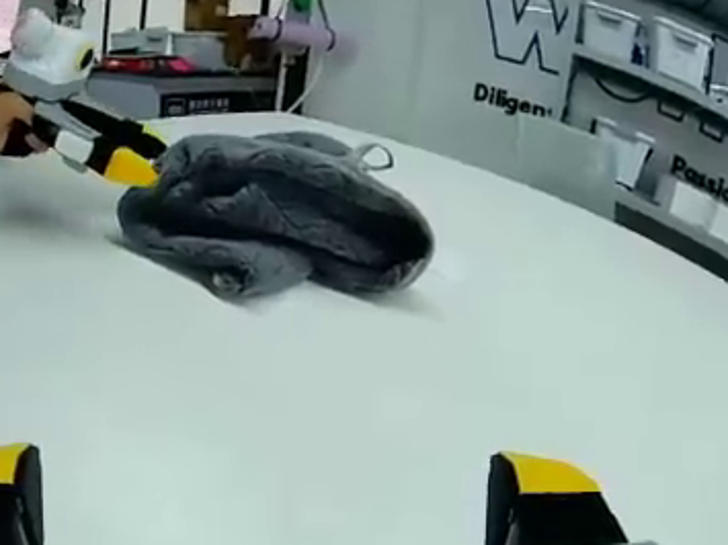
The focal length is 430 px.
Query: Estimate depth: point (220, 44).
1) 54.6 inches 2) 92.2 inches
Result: 2
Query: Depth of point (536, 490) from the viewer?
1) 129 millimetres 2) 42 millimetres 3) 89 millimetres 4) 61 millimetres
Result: 3
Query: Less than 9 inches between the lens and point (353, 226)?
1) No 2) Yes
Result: 1
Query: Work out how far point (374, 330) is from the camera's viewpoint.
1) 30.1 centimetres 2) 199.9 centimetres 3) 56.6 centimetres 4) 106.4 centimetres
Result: 1
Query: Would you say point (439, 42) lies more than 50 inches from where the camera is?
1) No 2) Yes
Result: 2
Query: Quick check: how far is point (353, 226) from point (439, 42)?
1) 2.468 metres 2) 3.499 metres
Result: 1
